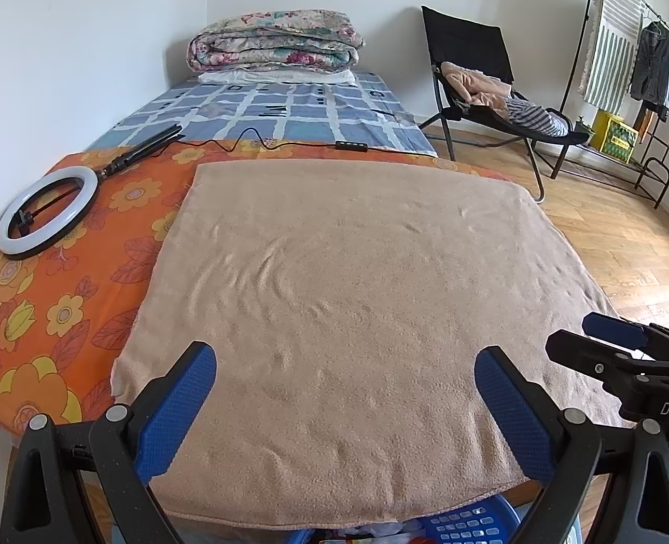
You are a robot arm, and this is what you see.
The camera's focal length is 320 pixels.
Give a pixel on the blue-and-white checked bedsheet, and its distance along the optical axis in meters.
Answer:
(284, 111), 0.85 m
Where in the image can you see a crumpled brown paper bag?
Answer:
I don't see any crumpled brown paper bag in this image.
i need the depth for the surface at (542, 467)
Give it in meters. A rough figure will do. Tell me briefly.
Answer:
Looks like 0.06 m.
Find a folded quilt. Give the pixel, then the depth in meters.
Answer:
(274, 41), 1.02 m
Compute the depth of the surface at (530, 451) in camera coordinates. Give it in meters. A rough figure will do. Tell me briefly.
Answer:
About 0.07 m.
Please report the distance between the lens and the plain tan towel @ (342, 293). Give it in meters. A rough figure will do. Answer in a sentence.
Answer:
The camera is 0.35 m from the plain tan towel @ (342, 293).
